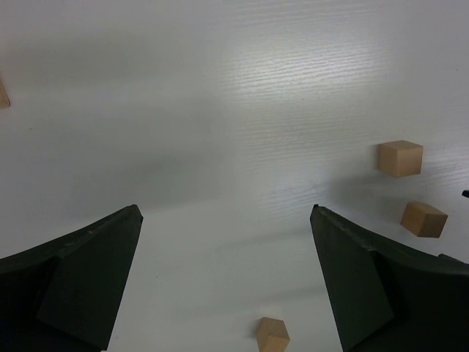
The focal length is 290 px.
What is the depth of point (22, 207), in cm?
27.5
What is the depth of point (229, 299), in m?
0.348
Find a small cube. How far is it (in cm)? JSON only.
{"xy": [401, 157], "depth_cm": 28.4}
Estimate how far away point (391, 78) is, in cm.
28.6
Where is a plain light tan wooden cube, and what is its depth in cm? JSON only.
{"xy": [272, 336], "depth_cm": 34.2}
